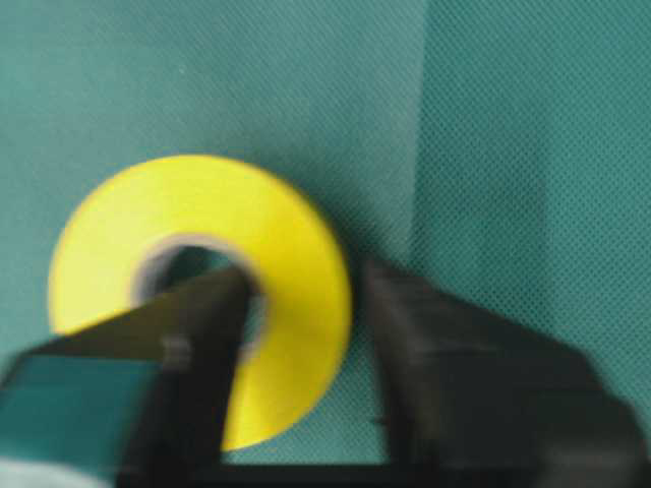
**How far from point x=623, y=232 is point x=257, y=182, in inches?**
~4 inches

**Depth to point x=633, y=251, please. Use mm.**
About 164 millimeters from the camera.

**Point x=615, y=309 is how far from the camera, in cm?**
The depth is 17 centimeters.

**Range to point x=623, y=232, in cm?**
That's 16 centimeters.

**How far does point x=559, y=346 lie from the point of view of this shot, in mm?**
About 93 millimeters.

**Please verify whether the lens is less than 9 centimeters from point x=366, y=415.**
no

